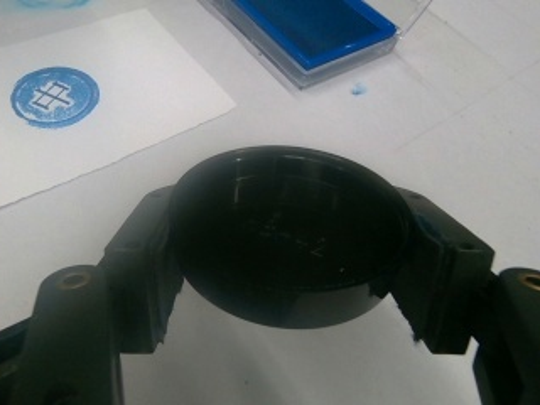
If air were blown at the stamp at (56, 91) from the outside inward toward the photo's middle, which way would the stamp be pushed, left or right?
right

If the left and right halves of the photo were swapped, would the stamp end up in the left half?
no

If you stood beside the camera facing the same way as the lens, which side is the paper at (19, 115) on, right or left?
left

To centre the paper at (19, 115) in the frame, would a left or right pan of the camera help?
left

